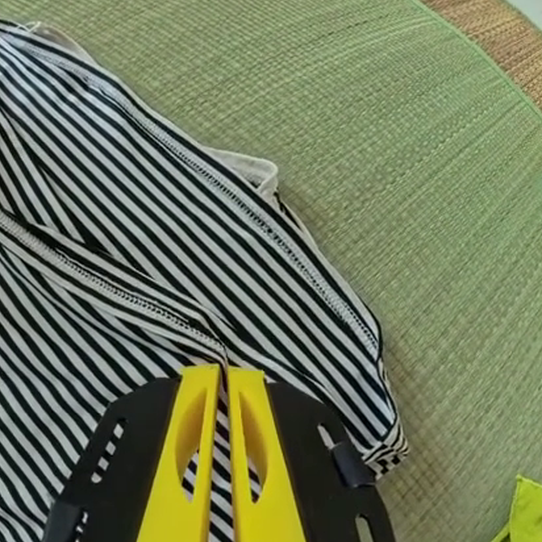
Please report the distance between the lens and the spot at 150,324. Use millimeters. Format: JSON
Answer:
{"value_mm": 191}
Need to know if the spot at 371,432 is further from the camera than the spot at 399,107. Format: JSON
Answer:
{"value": false}
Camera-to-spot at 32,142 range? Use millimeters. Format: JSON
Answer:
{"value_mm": 231}
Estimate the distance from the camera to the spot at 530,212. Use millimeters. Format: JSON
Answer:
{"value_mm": 309}
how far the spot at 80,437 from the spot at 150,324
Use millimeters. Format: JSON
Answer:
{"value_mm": 74}
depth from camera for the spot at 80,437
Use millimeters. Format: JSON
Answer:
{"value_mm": 167}
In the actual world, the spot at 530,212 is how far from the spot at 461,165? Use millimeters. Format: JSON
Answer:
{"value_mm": 84}
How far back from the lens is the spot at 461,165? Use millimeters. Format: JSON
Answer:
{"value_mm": 305}
